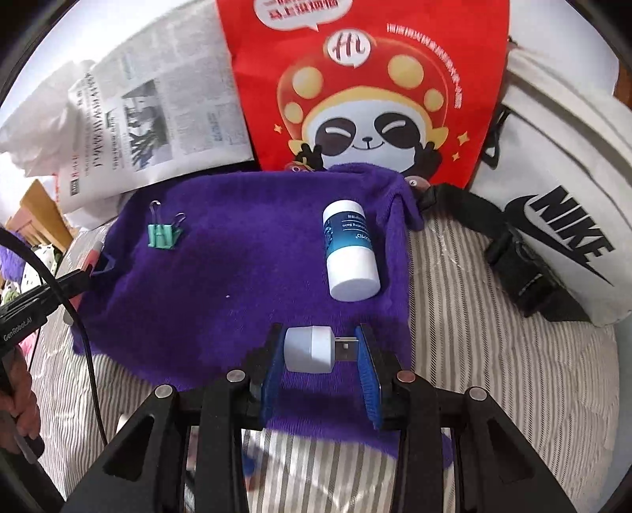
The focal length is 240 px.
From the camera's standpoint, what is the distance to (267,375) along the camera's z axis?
0.074 meters

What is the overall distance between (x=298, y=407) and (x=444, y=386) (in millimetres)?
105

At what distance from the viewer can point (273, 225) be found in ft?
0.759

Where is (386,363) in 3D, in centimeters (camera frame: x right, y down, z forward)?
(2.4, 3.5, 8.2)

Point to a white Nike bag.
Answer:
[553, 205]

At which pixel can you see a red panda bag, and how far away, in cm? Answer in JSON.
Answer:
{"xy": [367, 87], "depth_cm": 15.2}

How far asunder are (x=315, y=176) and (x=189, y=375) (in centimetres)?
20.8

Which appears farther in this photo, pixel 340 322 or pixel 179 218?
pixel 179 218

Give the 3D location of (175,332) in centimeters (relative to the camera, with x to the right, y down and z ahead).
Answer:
(-12.7, 5.7, 17.9)

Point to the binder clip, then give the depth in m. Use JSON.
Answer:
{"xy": [163, 235], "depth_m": 0.225}

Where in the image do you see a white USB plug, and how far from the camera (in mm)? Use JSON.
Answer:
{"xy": [312, 349], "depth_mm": 103}

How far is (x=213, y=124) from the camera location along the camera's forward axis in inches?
7.80

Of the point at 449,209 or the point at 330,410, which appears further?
the point at 449,209

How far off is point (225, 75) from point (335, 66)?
101mm

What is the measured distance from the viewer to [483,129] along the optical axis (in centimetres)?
15.4

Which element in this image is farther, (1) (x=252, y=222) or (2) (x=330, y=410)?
(1) (x=252, y=222)

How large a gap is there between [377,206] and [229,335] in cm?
16.6

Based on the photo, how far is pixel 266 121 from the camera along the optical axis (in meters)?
0.194

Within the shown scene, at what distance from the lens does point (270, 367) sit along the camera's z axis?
0.078 meters

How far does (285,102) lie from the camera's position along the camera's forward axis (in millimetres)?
175

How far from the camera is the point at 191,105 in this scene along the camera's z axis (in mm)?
179
